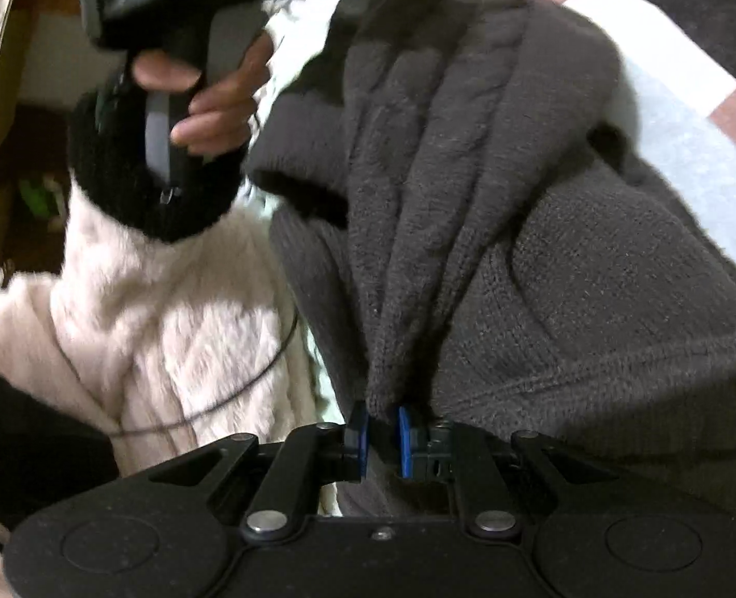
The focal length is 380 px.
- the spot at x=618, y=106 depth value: 188 millimetres
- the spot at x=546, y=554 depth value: 45 millimetres
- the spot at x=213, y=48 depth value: 161 millimetres
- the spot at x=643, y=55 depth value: 173 millimetres
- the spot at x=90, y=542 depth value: 42 millimetres
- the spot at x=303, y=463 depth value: 78 millimetres
